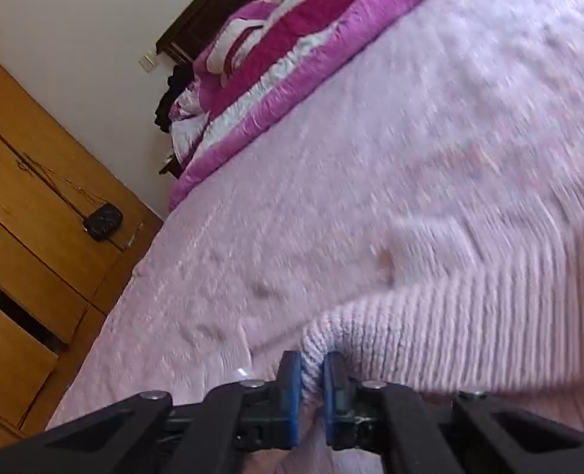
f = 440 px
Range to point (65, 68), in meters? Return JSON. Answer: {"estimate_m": 2.219}
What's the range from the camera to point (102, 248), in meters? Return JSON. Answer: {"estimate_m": 2.330}
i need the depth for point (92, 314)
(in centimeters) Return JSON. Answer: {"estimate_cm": 209.4}
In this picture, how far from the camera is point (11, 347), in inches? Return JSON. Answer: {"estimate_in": 64.7}
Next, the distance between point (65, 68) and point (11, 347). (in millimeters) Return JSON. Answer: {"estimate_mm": 1544}
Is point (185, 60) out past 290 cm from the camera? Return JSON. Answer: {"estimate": false}
